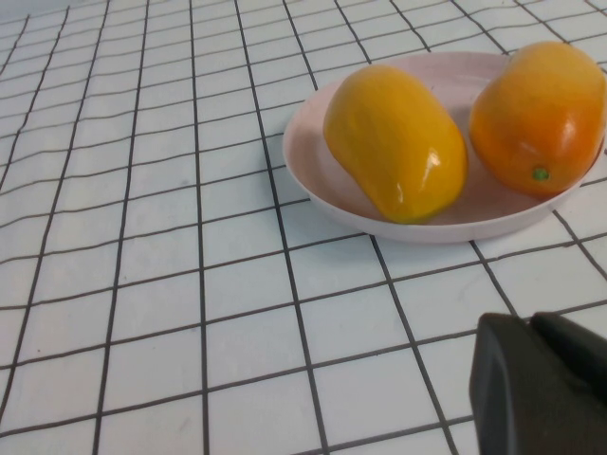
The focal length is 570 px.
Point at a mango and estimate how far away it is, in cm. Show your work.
Position in the image: (393, 136)
Endpoints: (354, 178), (441, 105)
Size in pixels = √((441 - 354)² + (178 - 105)²) = 114 px
Real size ≈ 6.0 cm
Depth = focal length · real size / size in pixels = 570 · 6.0 / 114 = 30.0 cm
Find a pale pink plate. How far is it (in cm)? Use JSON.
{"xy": [487, 210], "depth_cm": 31.1}
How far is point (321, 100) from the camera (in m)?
0.401
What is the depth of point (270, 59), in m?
0.501
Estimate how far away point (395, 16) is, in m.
0.521
